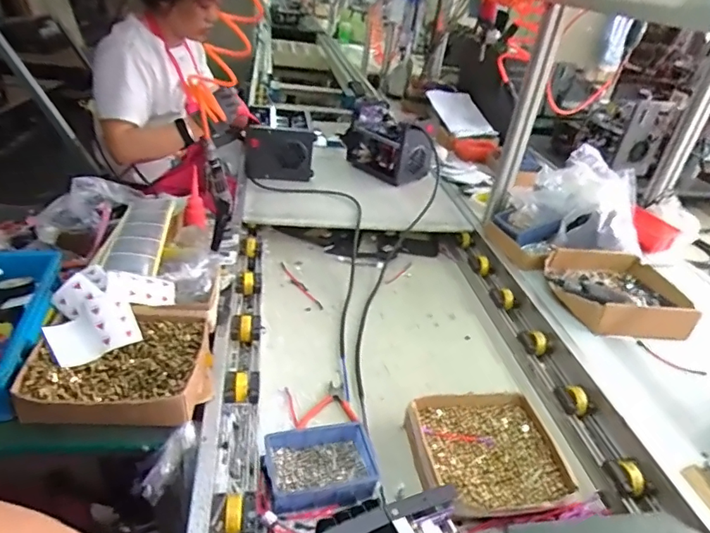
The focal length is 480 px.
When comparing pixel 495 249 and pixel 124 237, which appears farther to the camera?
pixel 495 249

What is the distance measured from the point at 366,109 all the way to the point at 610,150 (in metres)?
0.98

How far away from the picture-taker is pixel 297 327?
0.97 m

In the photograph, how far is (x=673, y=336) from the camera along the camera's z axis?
931 millimetres

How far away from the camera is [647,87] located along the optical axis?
191.0cm

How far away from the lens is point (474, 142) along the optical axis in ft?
6.34

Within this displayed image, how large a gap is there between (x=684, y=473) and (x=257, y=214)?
0.97 m

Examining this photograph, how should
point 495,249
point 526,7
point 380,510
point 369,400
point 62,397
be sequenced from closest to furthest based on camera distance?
1. point 380,510
2. point 62,397
3. point 369,400
4. point 526,7
5. point 495,249

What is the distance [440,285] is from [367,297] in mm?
185

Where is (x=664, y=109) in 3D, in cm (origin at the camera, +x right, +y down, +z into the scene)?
(105.5, -53.3, 164.3)

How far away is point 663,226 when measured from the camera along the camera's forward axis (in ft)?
3.92

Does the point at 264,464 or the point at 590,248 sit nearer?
the point at 264,464

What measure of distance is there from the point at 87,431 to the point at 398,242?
0.82m

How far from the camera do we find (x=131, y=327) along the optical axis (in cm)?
71.5

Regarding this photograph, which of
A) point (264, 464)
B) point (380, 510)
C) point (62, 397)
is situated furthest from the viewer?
point (264, 464)

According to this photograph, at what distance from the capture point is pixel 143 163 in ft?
4.25

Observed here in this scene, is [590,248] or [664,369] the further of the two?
[590,248]

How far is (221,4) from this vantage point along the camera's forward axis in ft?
4.08

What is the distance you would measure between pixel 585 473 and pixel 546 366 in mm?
223

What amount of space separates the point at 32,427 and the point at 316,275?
0.66 m

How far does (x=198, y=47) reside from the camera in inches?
48.36

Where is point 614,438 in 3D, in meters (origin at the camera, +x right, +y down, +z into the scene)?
(0.409, 0.272, 0.760)

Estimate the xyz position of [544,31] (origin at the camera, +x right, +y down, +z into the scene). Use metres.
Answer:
(0.394, -0.487, 1.003)
